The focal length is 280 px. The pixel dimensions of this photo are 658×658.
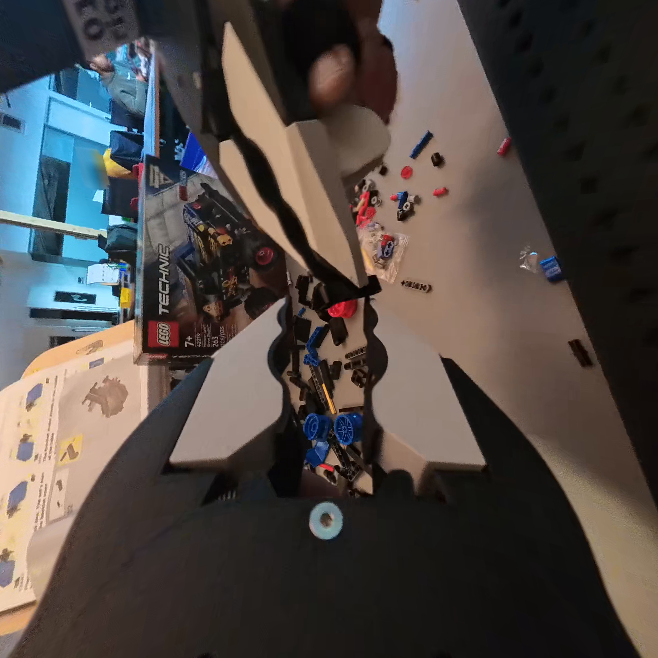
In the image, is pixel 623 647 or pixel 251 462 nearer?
pixel 623 647

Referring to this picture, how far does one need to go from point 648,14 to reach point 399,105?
18.2 centimetres

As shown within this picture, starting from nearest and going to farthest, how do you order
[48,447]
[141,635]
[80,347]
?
[141,635] < [48,447] < [80,347]

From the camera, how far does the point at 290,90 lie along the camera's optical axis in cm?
9.3

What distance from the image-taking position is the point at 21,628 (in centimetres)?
29.4

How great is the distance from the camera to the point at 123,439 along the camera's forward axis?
1.137 ft

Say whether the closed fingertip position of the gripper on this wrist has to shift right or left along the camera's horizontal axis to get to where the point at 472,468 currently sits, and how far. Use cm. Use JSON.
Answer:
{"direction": "right", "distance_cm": 3.2}

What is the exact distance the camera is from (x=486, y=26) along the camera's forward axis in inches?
7.79

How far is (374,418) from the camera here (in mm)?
72

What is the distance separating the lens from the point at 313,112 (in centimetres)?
9.9

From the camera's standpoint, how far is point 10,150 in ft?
15.895

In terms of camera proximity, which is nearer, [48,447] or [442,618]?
[442,618]

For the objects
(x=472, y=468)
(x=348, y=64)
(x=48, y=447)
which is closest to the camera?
(x=472, y=468)

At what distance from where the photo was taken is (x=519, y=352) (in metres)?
0.188

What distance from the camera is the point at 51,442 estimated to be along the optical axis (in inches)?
14.48

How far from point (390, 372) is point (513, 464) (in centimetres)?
3.7

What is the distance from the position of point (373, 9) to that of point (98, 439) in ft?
1.612

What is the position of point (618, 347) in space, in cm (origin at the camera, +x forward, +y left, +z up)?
(14.0, -14.7, -0.9)

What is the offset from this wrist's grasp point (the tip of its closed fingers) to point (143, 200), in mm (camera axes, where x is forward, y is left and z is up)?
(185, 227, 141)

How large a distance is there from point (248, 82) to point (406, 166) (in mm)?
202

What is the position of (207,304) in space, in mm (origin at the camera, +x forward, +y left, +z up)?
(345, 152, 30)

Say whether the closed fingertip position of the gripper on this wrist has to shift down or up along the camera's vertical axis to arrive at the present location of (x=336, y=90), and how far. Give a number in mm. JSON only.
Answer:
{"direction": "up", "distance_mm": 71}

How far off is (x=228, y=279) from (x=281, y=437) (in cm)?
33.8

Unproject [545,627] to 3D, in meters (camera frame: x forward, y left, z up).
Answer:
(0.038, -0.030, -0.041)

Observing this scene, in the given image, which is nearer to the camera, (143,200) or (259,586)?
(259,586)

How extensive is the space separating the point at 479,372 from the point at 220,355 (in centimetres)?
18.9

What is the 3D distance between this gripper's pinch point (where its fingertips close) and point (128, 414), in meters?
0.358
